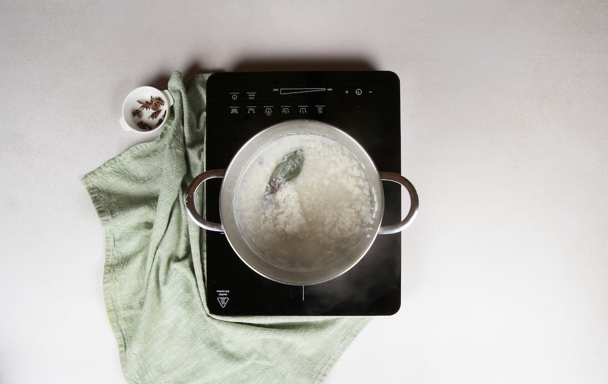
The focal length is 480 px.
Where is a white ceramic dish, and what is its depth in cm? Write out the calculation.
Location: (144, 111)
Edge pixels: (119, 123), (172, 96)
Size in pixels = √((172 − 119)² + (123 − 96)²) = 59 px
Physical size ≈ 9.3 cm
Depth = focal length × physical size ÷ size in pixels = 480 × 9.3 ÷ 59 = 75.7 cm
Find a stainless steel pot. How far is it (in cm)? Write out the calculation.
Location: (233, 190)
Edge pixels: (187, 203), (417, 200)
Size in pixels = √((417 − 187)² + (203 − 200)²) = 230 px
Physical size ≈ 29.8 cm
Depth = focal length × physical size ÷ size in pixels = 480 × 29.8 ÷ 230 = 62.2 cm
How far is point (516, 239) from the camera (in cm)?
77.3
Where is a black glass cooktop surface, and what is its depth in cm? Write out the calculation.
Location: (341, 111)
Edge pixels: (304, 73), (306, 313)
Size in pixels = √((306 − 304)² + (313 − 73)²) = 240 px
Physical size ≈ 36.0 cm
Depth = focal length × physical size ÷ size in pixels = 480 × 36.0 ÷ 240 = 72.0 cm
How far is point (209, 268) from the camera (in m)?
0.717
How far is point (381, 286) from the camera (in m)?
0.716
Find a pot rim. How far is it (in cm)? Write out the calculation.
Location: (306, 272)
Edge pixels: (221, 184), (382, 219)
Size in pixels = √((382 − 221)² + (219 − 184)²) = 165 px
Physical size ≈ 20.4 cm
Depth = focal length × physical size ÷ size in pixels = 480 × 20.4 ÷ 165 = 59.3 cm
